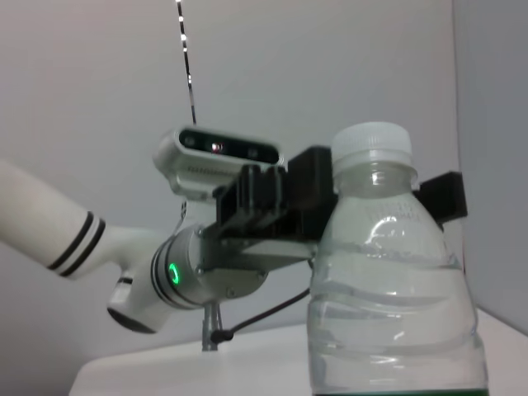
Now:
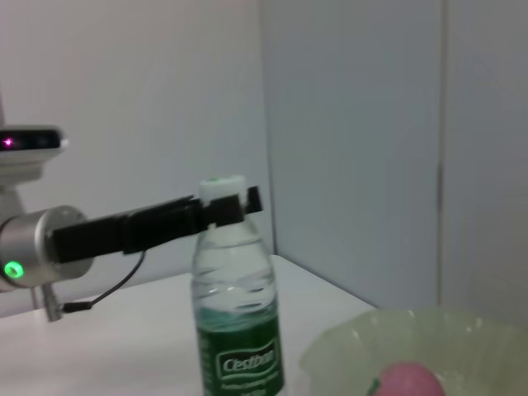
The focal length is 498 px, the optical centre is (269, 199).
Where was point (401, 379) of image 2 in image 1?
out of view
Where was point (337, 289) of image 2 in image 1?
out of view
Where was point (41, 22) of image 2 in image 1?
[238, 65]
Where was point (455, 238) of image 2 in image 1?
out of view
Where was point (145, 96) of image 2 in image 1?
[329, 131]
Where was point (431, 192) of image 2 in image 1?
out of view
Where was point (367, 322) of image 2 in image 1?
out of view
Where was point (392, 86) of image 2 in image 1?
out of view
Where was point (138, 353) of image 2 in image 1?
out of view
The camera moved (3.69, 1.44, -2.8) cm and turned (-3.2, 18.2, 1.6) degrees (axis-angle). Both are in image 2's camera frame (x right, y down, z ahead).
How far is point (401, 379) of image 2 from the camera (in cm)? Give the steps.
In image 1: out of view, so can't triangulate
Estimated depth ~ 40.3 cm
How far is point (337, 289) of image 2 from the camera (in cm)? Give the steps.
In image 1: out of view, so can't triangulate
Estimated depth ~ 73.5 cm
